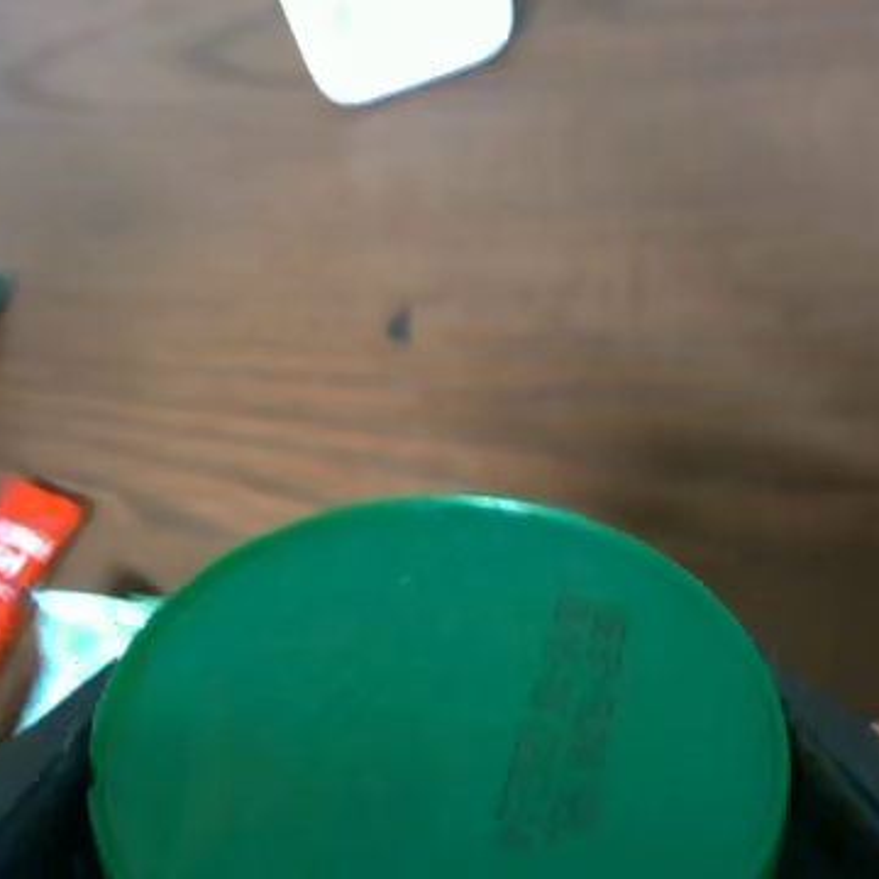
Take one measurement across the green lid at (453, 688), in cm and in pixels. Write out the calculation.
Actual span ≈ 6.3 cm
Edge pixels: (106, 688), (772, 688)
Span in pixels = 772 - 106 = 666 px
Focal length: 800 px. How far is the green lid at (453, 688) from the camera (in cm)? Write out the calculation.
Distance = focal length × actual span / span in pixels = 800 × 6.3 / 666 = 7.6 cm
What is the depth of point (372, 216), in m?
0.32
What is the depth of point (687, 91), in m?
0.31
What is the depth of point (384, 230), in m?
0.32
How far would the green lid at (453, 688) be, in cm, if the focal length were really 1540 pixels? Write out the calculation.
Distance = focal length × actual span / span in pixels = 1540 × 6.3 / 666 = 14.6 cm
